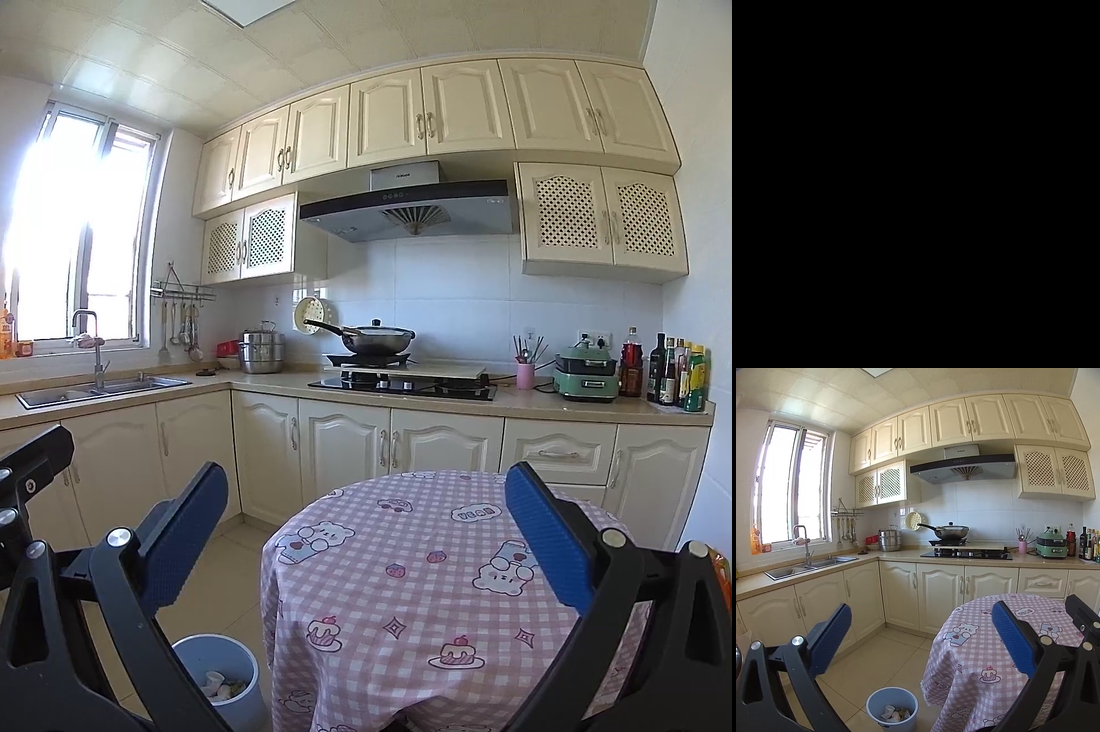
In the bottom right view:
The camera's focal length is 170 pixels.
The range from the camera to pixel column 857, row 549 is 2.08 m.
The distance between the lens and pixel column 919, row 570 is 1.44 m.
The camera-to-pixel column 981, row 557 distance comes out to 1.31 m.
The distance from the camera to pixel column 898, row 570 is 1.54 m.
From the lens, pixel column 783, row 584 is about 0.80 m away.
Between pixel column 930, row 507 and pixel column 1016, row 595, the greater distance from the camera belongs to pixel column 930, row 507.
